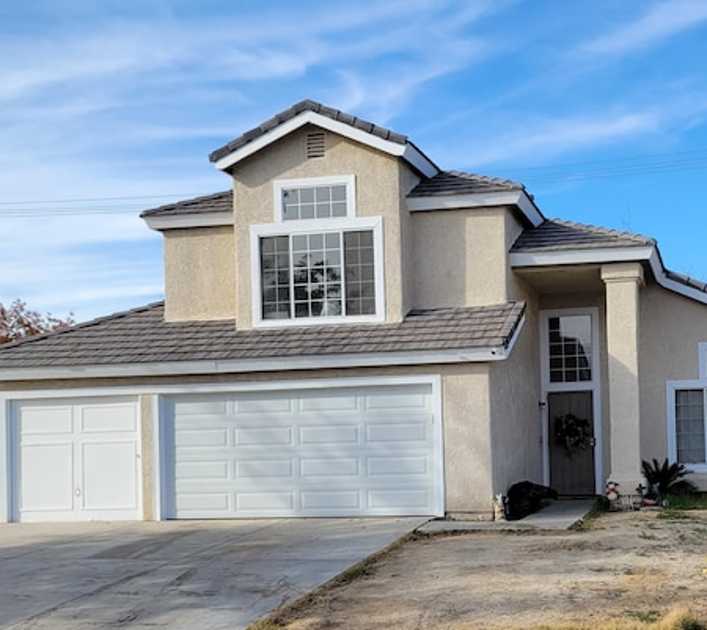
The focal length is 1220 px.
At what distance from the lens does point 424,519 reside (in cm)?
1836

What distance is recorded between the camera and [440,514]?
18.5 m

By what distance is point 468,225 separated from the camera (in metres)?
20.3

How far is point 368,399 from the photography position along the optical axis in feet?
62.7

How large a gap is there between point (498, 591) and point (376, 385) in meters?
6.58

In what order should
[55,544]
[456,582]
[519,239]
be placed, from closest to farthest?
[456,582] → [55,544] → [519,239]

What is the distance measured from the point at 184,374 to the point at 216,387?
0.55 meters

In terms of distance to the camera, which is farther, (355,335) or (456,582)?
(355,335)

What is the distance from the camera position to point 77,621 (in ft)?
41.3

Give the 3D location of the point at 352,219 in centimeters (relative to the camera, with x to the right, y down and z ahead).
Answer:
(-1, -158, 2009)

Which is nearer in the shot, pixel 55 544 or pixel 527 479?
pixel 55 544

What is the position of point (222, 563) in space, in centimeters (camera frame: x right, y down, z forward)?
(-164, 311, 1532)

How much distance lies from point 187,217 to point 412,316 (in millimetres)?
4484

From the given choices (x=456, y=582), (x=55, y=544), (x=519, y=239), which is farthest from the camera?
(x=519, y=239)

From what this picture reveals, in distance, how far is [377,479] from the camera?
62.1 ft

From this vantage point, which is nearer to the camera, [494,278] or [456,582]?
[456,582]

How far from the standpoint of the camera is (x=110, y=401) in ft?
66.3

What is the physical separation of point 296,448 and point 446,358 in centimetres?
289

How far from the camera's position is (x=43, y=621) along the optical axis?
12.7 meters

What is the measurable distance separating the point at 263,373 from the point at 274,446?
1.19 metres

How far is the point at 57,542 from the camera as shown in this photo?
17.9 metres

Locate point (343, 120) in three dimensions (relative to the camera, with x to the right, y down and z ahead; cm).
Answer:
(-17, -319, 1992)

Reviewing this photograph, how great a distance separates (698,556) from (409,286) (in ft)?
24.5
